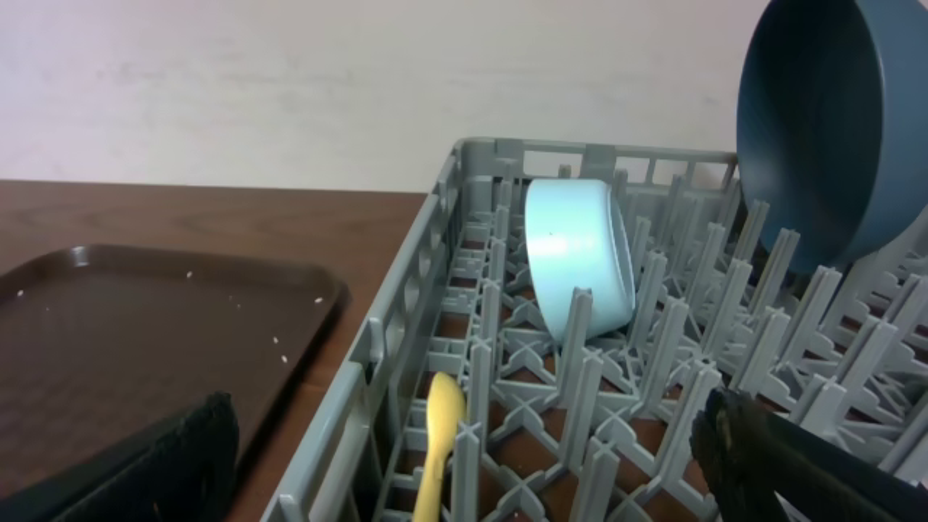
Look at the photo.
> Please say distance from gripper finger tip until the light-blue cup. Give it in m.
0.205 m.
